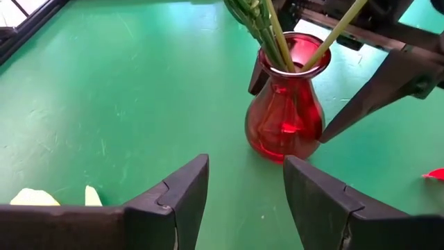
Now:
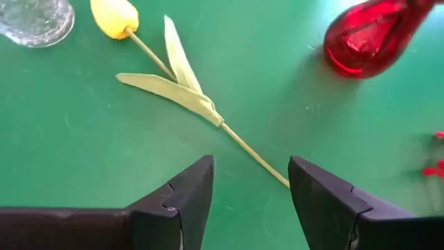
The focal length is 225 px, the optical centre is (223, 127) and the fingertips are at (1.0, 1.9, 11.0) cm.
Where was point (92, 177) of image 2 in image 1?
out of view
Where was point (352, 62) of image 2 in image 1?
[280, 148]
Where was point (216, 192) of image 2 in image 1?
out of view
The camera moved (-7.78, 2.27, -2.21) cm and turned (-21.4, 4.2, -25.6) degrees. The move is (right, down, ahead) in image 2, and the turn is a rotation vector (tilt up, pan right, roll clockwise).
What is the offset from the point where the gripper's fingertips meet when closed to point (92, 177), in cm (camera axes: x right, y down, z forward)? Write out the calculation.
In image 1: out of view, so can't triangulate
Depth by eye ≈ 18.5 cm
Right of the camera ≈ -10.9 cm
Down from the camera ≈ 4.2 cm
Offset = (right, down, depth) - fingertips = (-10.9, 4.2, 18.5) - (1.0, 1.9, 11.0) = (-11.9, 2.3, 7.5) cm
Is that point where the fingertips would close? no
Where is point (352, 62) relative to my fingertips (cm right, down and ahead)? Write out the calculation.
In image 1: (280, 148)
Lens distortion: small
Corrected for the turn = (280, 148) rotated by (21.4, -4.2, 25.6) degrees = (268, 85)
Shift in x = 268 - 352 = -84 px
Pixels from centre = 268 - 223 = 45 px
Depth = (focal length · move right - pixels from centre · move ahead) / shift = (225 · (-7.78) - 45 · (-2.21)) / (-84) = (-1750.5 - (-99.45)) / (-84) = -1651.05 / (-84) = 19.7 cm
Right of the camera = (x - centre x) · depth / focal length = (352 - 223) · 19.7 / 225 = 11.3 cm
Down from the camera = (y - centre y) · depth / focal length = (62 - 127) · 19.7 / 225 = -5.7 cm
Offset = (right, down, depth) - fingertips = (11.3, -5.7, 19.7) - (1.0, 1.9, 11.0) = (10.3, -7.6, 8.7) cm
Is that point where the fingertips would close? no
